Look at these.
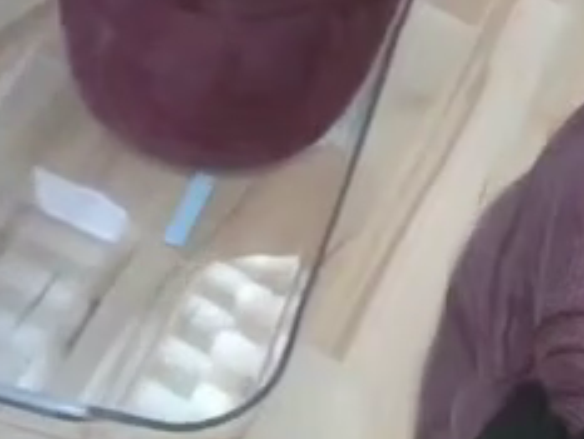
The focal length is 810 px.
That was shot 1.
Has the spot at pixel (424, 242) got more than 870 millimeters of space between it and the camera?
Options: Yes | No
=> No
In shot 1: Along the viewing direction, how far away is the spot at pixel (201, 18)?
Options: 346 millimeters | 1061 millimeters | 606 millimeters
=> 346 millimeters
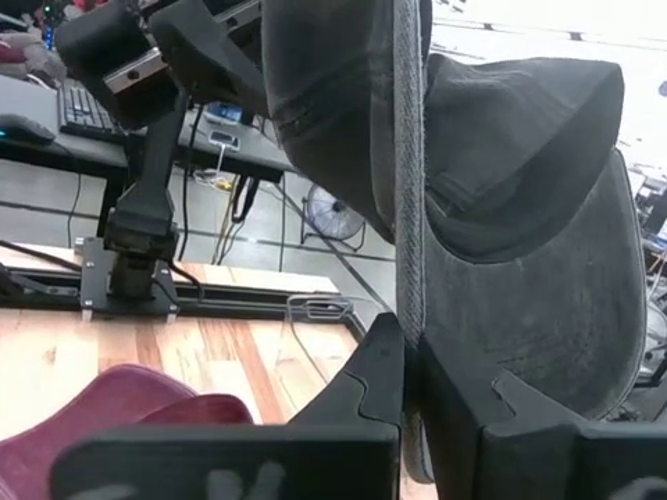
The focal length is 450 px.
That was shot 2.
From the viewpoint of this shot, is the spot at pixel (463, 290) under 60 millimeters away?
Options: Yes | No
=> No
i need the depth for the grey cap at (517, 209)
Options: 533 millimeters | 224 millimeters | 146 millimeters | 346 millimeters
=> 146 millimeters
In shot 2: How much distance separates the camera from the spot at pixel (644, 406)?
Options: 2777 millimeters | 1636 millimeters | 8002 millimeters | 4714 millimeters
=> 2777 millimeters
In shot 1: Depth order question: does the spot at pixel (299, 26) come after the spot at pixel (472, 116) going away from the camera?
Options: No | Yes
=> No
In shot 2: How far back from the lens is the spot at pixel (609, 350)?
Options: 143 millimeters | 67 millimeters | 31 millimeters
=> 143 millimeters
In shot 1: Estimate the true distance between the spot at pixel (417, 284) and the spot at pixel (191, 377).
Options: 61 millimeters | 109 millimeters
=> 109 millimeters
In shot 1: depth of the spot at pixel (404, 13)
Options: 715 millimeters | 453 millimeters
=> 453 millimeters
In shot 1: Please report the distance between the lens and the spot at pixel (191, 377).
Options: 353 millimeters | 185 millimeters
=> 353 millimeters
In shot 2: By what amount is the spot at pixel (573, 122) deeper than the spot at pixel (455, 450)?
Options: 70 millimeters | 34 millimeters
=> 70 millimeters
